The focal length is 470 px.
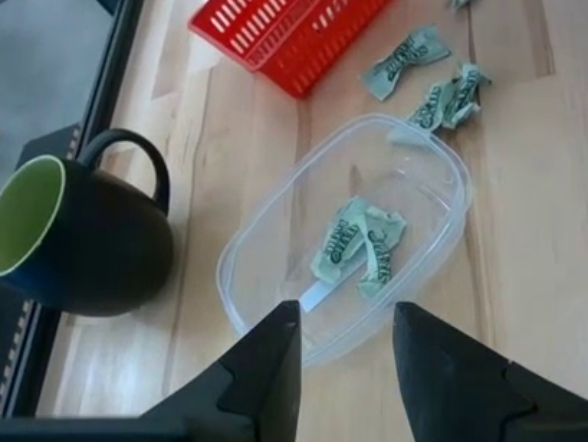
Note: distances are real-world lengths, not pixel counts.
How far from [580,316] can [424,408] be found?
0.17 metres

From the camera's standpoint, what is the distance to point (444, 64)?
0.31 metres

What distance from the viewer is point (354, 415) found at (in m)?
0.25

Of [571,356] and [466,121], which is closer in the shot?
[571,356]

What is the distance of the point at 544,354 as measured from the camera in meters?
0.22

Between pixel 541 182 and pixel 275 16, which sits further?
pixel 275 16

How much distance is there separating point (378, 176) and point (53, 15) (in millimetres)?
3159

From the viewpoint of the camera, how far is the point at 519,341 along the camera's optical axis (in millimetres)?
224

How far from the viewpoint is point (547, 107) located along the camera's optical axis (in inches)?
10.46

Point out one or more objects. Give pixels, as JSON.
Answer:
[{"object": "clear tub", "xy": [260, 244]}]

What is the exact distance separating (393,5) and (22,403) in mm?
428

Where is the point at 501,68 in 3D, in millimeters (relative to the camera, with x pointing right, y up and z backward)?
(130, 95, -291)

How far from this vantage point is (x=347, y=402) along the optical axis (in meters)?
0.26

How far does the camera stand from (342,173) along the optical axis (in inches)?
12.61

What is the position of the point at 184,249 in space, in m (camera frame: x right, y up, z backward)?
(-0.085, -0.023, -0.367)

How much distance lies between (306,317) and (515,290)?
12.1 cm

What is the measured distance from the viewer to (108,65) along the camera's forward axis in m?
0.51

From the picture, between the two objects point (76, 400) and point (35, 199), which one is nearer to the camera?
point (35, 199)
